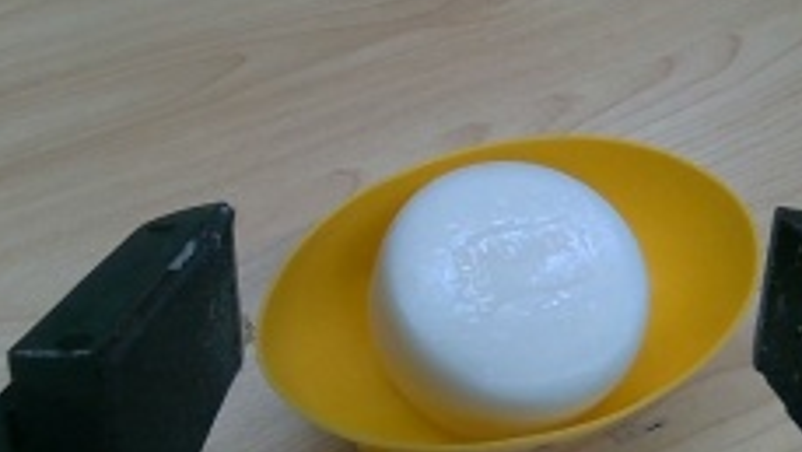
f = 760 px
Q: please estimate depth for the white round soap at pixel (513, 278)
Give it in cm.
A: Around 17.2 centimeters
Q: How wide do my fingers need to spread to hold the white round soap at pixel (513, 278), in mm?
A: Around 62 millimeters
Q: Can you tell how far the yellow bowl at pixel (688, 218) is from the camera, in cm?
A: Around 20.3 centimeters
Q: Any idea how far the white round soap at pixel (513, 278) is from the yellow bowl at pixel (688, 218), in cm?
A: Around 6.1 centimeters
